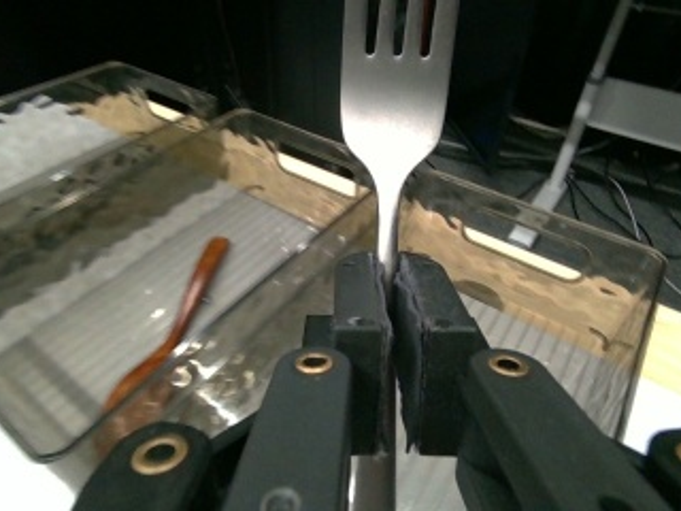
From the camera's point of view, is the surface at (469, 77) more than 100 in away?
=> No
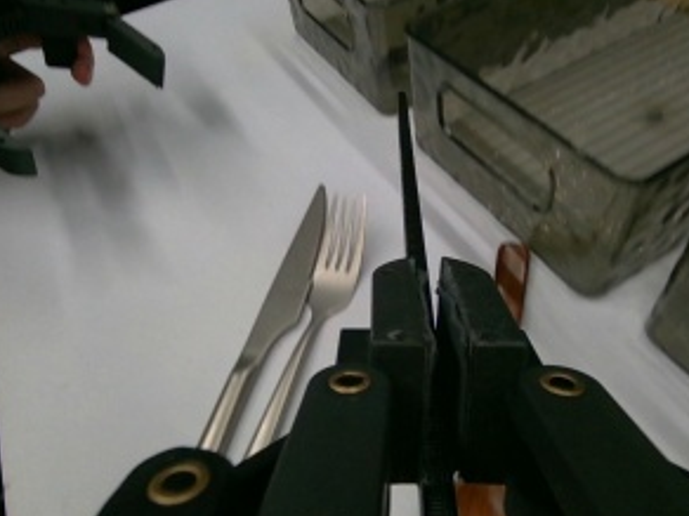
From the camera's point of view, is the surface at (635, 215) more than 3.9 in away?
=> Yes
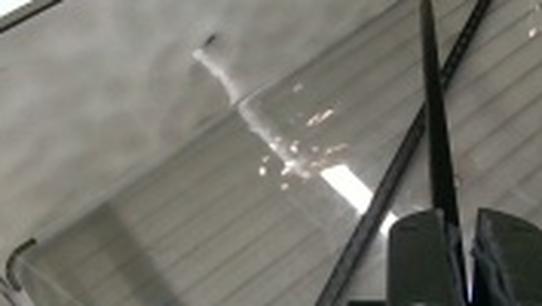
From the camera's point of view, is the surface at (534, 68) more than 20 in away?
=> No
